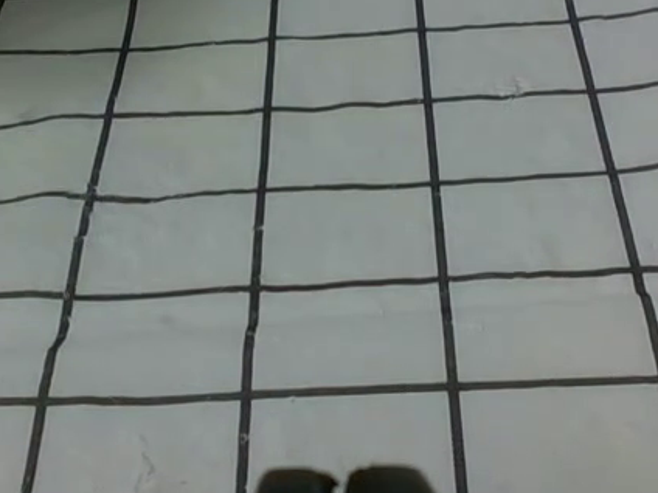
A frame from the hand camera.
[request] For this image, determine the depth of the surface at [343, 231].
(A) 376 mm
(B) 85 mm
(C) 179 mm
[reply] (A)
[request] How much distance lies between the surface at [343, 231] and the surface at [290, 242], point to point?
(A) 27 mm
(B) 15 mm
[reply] (B)
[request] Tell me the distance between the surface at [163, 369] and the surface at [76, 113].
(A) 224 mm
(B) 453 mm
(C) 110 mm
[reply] (C)
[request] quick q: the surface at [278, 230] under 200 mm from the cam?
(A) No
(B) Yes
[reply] (A)
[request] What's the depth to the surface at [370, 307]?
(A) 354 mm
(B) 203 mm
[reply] (A)
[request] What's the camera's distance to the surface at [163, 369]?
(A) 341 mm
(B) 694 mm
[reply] (A)
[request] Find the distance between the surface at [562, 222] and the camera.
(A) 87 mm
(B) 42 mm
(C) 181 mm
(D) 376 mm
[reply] (D)
